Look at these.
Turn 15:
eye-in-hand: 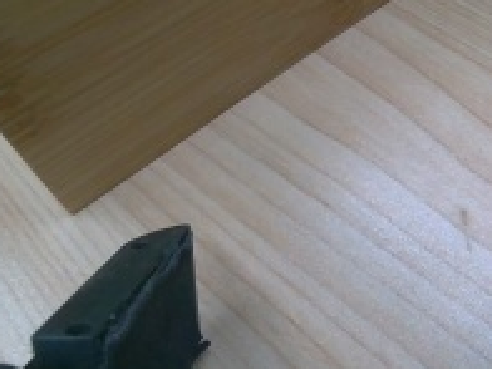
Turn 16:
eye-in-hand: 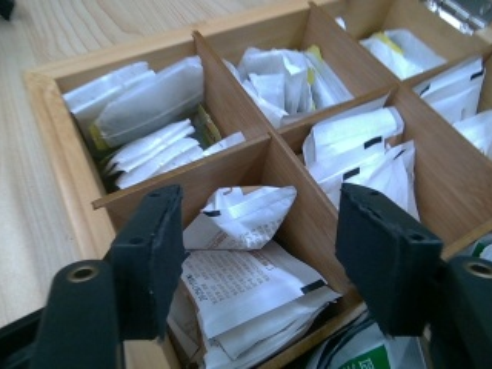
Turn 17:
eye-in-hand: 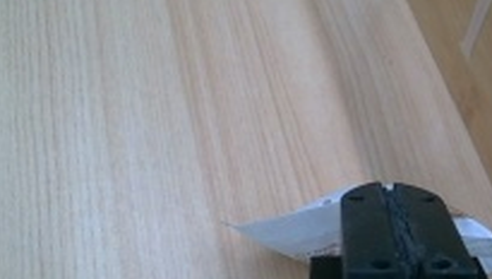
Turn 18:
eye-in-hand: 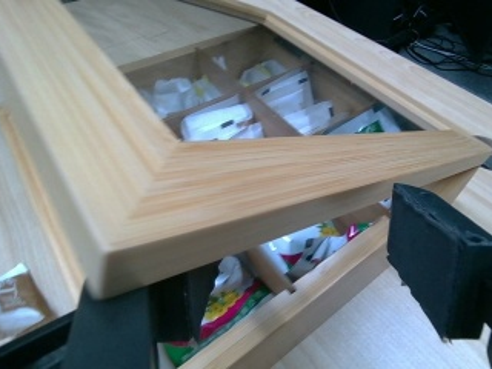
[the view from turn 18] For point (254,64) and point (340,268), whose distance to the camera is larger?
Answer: Point (254,64)
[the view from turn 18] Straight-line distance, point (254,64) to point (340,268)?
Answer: 24 cm
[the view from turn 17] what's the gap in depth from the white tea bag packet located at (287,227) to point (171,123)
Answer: 6 cm
